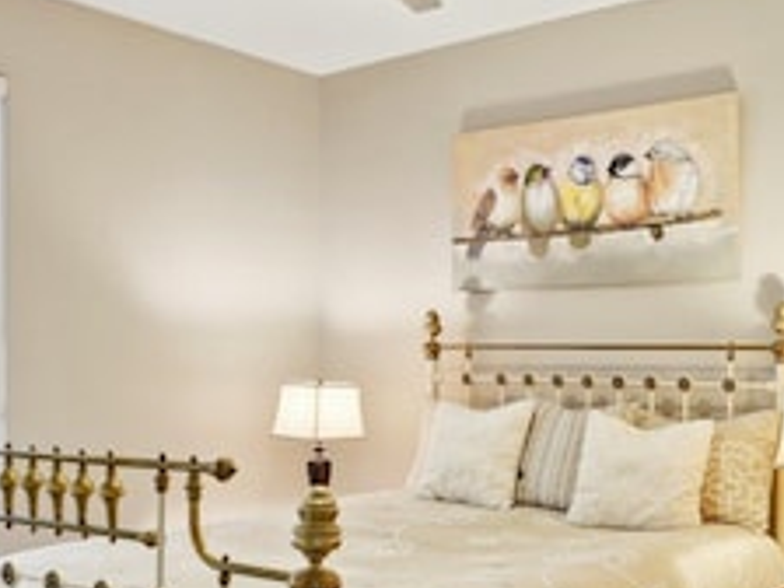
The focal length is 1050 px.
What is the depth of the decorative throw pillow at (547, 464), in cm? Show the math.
Edges: (561, 403), (542, 510)
Physical size ≈ 37.9 cm
Size in the image = √((561 - 542)² + (510 - 403)²) = 109 px
Distance from the camera = focal length · physical size / size in the image = 1050 · 37.9 / 109 = 365.1 cm
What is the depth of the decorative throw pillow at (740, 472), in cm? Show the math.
Edges: (763, 409), (753, 532)
Physical size ≈ 39.7 cm
Size in the image = √((763 - 753)² + (532 - 409)²) = 123 px
Distance from the camera = focal length · physical size / size in the image = 1050 · 39.7 / 123 = 338.9 cm
